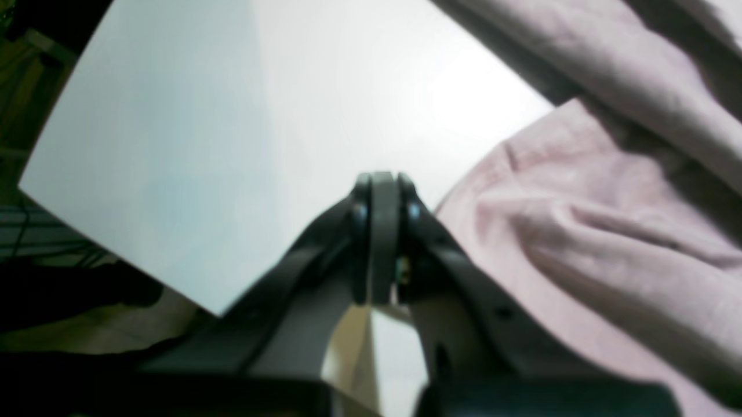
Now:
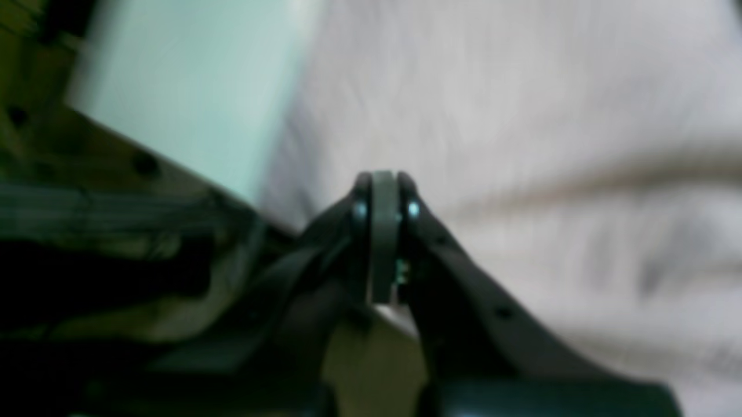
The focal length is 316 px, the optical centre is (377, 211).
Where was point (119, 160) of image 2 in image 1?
hidden
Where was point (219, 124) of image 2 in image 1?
[161, 192]
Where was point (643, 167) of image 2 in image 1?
[615, 293]
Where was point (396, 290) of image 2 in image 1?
on the gripper
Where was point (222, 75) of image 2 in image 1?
[167, 134]
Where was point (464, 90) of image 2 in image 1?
[440, 189]
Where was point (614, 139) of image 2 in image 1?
[590, 260]
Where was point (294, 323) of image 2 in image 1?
on the gripper
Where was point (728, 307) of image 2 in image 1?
out of view
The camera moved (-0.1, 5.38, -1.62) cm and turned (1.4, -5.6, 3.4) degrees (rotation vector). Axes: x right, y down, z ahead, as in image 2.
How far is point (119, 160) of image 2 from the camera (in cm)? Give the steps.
In image 1: hidden, so can't triangulate
Depth ≈ 108.0 cm
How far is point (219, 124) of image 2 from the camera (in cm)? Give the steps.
In image 1: (161, 192)
Lens distortion: small
With the camera's turn undone = (161, 192) rotated by (-1.4, 5.6, -3.4) degrees = (203, 212)
Shift in y = 212 - 124 = 88 px
Pixels from centre = 212 - 211 = 1 px
Depth = (focal length * move down - pixels from centre * move ahead) / shift = (316 * 5.38 - 1 * (-1.62)) / 88 = (1700.08 - (-1.62)) / 88 = 1701.7 / 88 = 19.3 cm
